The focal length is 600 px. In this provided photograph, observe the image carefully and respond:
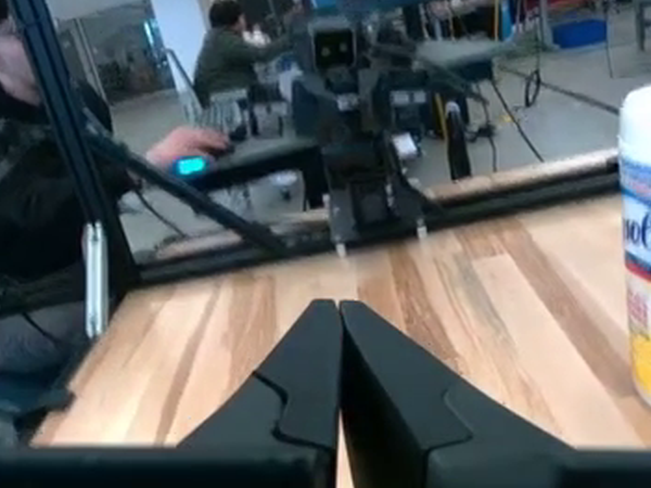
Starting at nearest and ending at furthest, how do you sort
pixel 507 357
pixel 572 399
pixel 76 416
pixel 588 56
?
pixel 572 399 < pixel 507 357 < pixel 76 416 < pixel 588 56

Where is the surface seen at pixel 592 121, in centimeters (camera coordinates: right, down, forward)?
(173.1, -80.2, 404.0)

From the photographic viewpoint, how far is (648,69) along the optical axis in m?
4.897

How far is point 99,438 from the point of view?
53.7 cm

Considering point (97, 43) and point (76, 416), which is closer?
point (76, 416)

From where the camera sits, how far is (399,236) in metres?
0.810

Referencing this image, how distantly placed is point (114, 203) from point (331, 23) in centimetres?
38.4

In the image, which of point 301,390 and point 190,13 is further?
point 190,13

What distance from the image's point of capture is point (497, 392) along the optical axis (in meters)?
0.491

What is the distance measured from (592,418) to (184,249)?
622 millimetres

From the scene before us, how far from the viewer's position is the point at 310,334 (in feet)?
0.296

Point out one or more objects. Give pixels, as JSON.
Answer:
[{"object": "person", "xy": [4, 128]}]

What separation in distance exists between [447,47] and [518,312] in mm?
972

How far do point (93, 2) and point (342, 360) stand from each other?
524.4 cm

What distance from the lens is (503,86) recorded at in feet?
17.613

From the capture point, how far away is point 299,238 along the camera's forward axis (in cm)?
83.5

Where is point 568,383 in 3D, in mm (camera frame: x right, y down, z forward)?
(186, 107, 484)

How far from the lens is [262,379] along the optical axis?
7.5 cm
